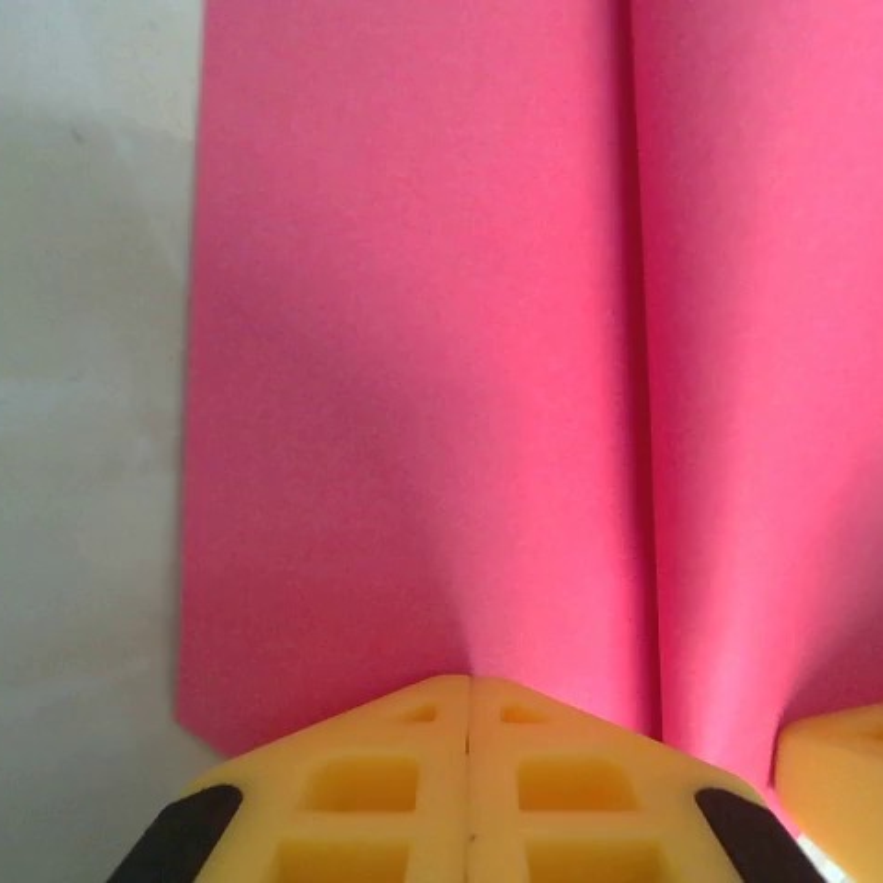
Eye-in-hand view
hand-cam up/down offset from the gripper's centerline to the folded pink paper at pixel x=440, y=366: 44mm up
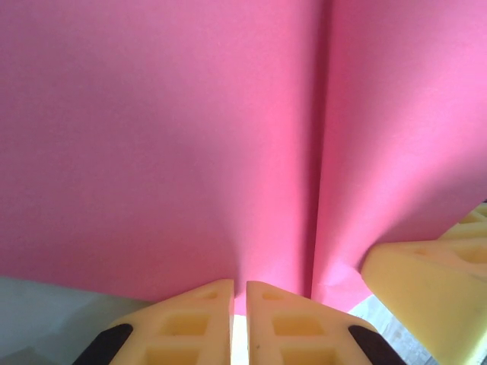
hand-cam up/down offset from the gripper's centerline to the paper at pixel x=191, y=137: 53mm up
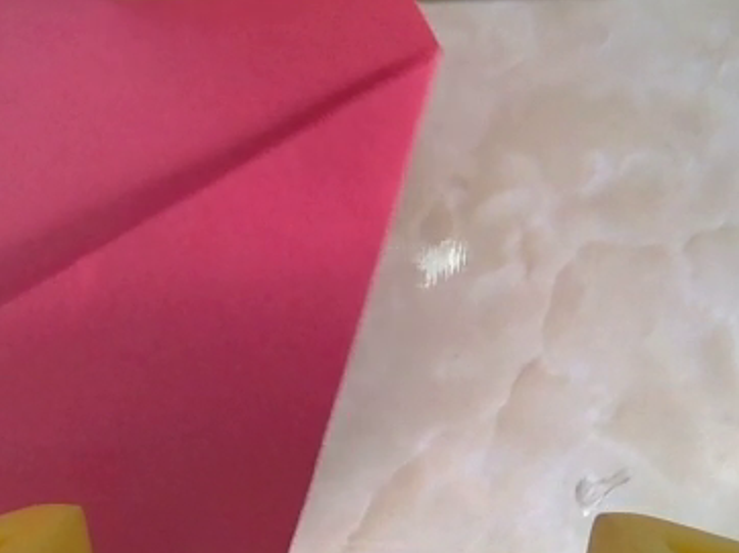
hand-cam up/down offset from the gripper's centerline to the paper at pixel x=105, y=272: 26mm up
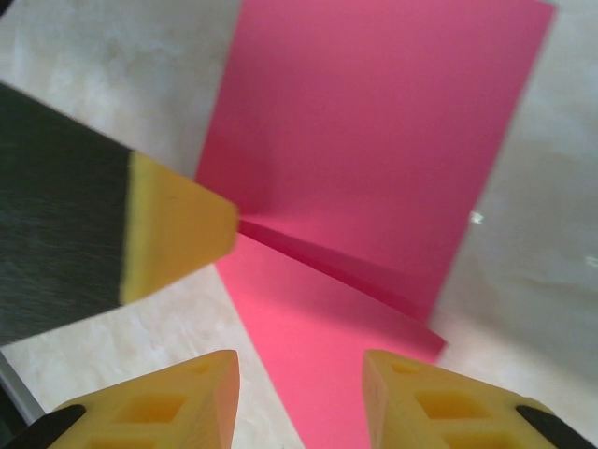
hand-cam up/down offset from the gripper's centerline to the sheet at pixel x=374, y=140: 42mm up
